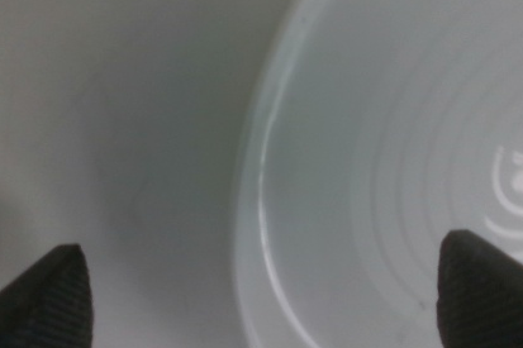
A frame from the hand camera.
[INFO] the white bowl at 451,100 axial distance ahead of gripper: 39 millimeters.
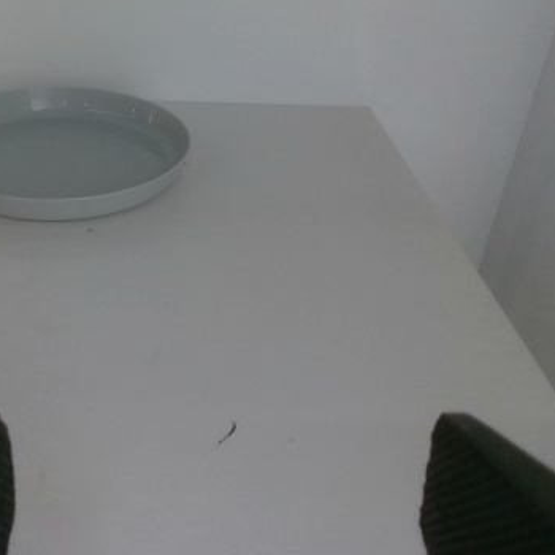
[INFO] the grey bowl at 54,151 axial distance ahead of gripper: 423 millimeters.
